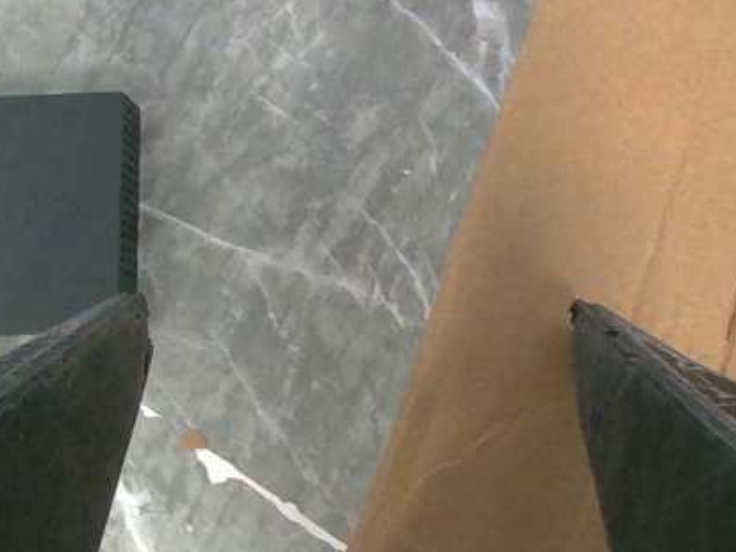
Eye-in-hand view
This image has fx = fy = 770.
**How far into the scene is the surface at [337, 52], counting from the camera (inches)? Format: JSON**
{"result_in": 13.6}

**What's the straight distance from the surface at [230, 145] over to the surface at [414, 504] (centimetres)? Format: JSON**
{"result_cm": 22.5}

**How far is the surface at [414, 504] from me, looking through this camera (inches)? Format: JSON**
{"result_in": 6.1}

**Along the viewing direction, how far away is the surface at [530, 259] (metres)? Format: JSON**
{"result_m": 0.156}

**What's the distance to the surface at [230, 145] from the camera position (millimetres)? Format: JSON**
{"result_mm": 342}

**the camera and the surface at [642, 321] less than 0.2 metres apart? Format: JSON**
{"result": true}

